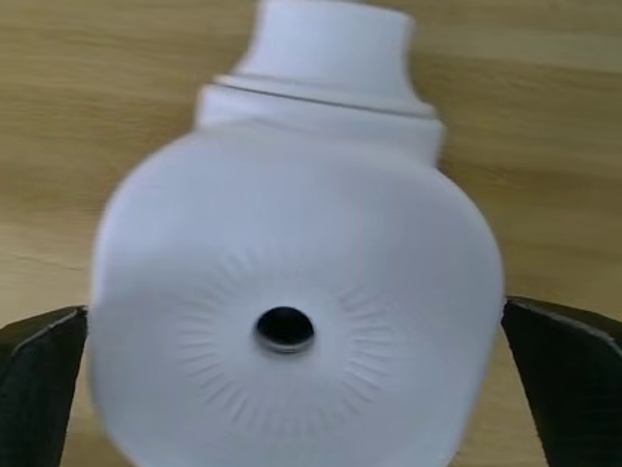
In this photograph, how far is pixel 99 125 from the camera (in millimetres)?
123

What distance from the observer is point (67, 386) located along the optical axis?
87 mm

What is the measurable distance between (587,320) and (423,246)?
0.026 metres

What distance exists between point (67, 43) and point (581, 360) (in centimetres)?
11.2

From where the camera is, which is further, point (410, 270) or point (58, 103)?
point (58, 103)

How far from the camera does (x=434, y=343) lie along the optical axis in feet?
0.281

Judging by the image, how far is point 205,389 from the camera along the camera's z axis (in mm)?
88

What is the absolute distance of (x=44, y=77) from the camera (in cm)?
12.0

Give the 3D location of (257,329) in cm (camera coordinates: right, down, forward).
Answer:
(-0.8, 1.5, 8.7)

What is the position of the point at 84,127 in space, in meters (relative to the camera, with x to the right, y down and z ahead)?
(-0.050, -0.023, 0.123)

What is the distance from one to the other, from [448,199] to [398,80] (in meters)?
0.023

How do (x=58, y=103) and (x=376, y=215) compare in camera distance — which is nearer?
(x=376, y=215)

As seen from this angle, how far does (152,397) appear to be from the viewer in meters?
0.089

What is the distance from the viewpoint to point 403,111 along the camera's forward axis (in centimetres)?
9.7

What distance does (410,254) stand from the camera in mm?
84

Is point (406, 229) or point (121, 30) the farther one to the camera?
point (121, 30)

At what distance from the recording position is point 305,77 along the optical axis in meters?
0.094

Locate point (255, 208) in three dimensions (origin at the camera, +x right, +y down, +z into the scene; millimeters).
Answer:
(-8, -4, 85)

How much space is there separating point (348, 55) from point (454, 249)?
0.116 ft

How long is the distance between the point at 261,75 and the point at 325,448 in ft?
0.199
